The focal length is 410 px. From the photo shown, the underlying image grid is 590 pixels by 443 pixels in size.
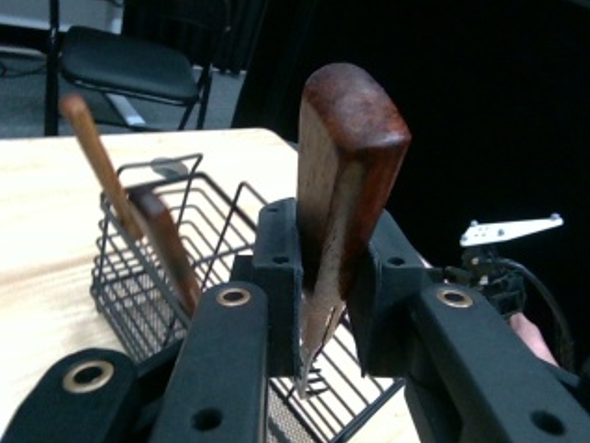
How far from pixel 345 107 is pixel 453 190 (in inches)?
47.72

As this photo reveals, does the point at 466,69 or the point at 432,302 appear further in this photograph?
the point at 466,69

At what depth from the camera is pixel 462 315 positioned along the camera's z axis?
69 millimetres

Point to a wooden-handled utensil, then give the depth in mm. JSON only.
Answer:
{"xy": [345, 175], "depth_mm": 64}

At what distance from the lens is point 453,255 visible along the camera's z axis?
1224 millimetres

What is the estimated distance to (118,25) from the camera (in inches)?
66.16

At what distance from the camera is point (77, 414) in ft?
0.16

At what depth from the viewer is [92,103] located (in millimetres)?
1627

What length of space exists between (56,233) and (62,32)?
1599 millimetres

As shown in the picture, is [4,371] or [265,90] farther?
[265,90]

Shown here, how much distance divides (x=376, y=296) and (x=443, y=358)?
0.02 meters

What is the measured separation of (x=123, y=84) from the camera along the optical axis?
1.04 meters

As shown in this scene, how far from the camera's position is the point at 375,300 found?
79 mm

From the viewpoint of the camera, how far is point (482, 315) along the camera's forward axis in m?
0.07

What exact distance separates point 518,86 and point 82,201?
105.4 cm

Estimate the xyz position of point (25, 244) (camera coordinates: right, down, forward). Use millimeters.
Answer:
(-238, 21, 347)

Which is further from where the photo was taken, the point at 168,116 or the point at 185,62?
the point at 168,116

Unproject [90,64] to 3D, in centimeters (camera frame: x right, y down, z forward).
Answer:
(-53.7, -41.3, 103.8)
